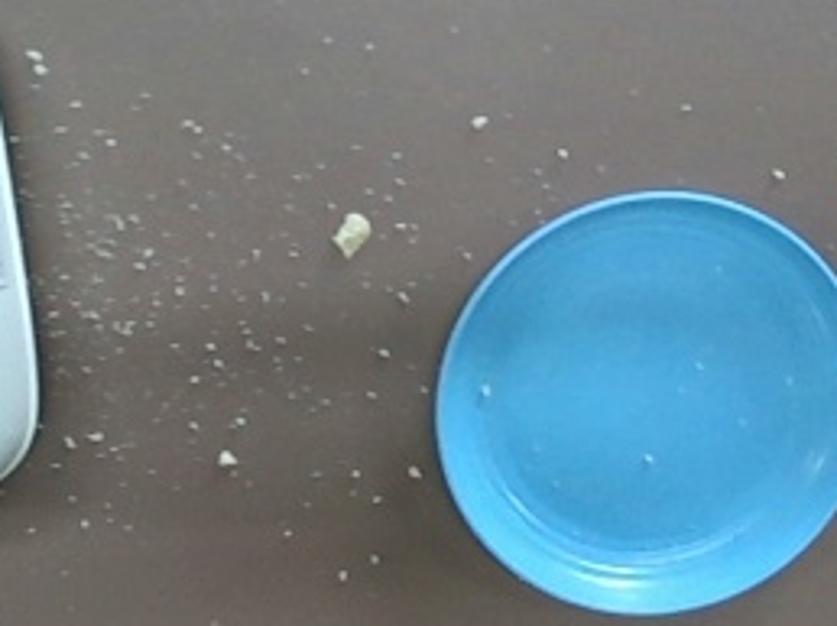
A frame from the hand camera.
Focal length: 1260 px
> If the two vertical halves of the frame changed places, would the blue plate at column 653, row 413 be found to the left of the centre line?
yes
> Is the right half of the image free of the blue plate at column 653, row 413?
no
